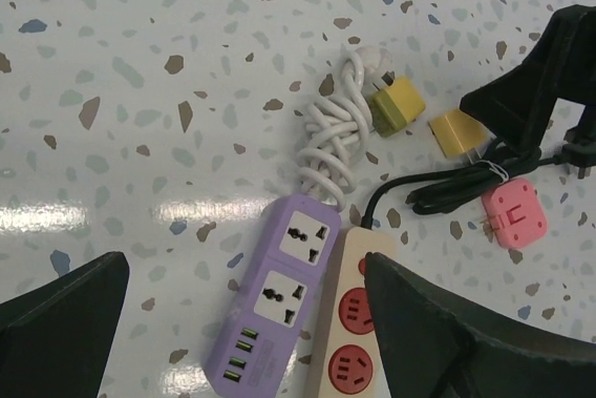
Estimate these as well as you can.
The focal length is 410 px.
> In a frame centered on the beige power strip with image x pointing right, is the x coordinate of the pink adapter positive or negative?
Positive.
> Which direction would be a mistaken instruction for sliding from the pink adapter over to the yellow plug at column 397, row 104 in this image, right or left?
Right.
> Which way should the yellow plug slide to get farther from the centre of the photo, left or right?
Right.
